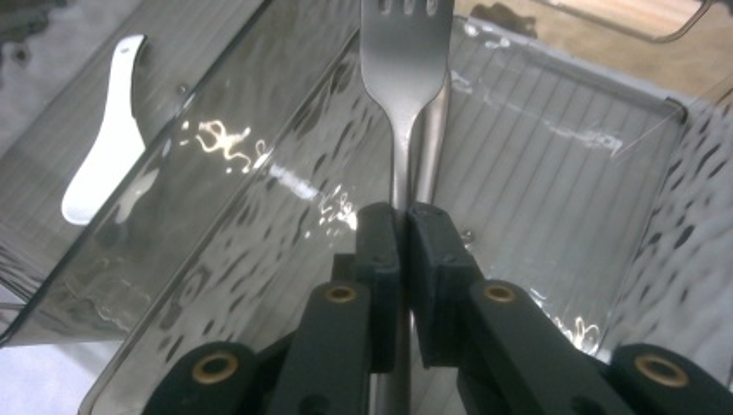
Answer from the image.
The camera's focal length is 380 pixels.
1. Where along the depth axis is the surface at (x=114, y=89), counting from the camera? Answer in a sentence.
Seen from the camera, the surface at (x=114, y=89) lies at a depth of 215 millimeters.
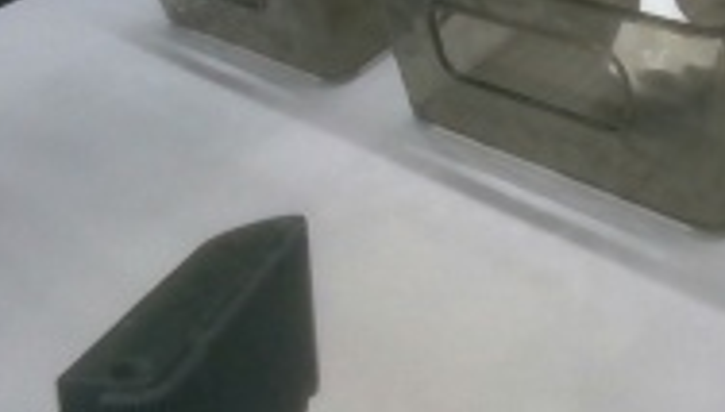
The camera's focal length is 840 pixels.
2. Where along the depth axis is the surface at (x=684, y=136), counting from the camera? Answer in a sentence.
Seen from the camera, the surface at (x=684, y=136) lies at a depth of 234 millimeters.
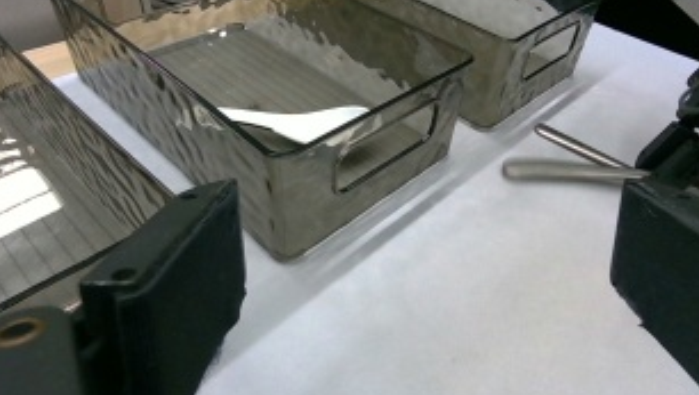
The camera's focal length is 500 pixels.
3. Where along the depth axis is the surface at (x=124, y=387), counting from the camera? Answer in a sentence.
Seen from the camera, the surface at (x=124, y=387) lies at a depth of 69 millimeters.
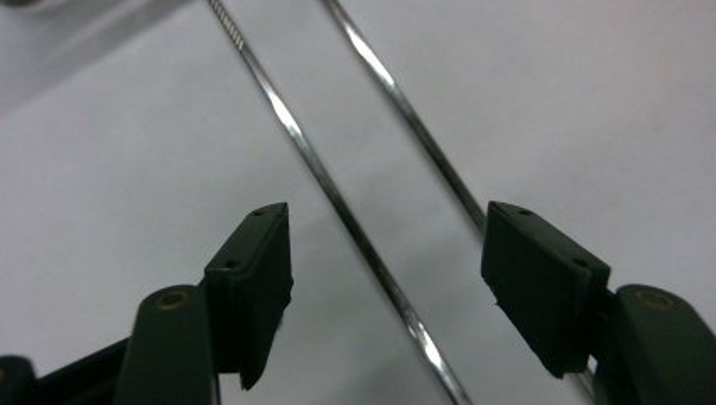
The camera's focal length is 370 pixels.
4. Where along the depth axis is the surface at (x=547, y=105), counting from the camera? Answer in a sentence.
Seen from the camera, the surface at (x=547, y=105) lies at a depth of 154 millimeters.
